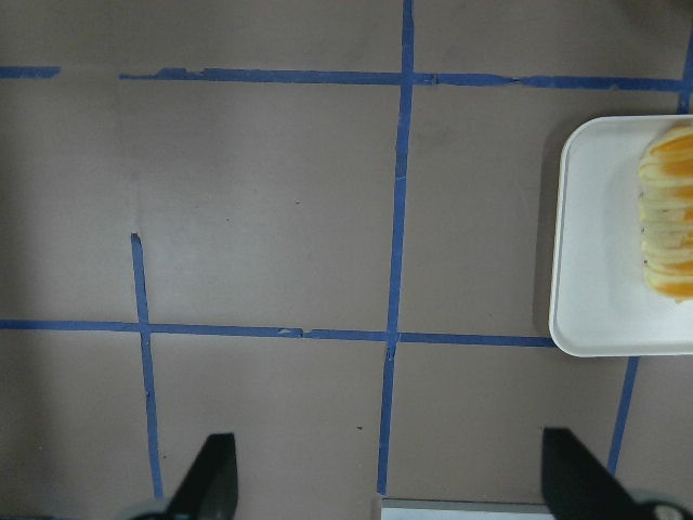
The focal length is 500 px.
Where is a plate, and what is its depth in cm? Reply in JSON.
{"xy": [604, 313], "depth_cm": 47.8}
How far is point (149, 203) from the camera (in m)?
0.464
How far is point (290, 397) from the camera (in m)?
0.513
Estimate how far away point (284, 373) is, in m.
0.507
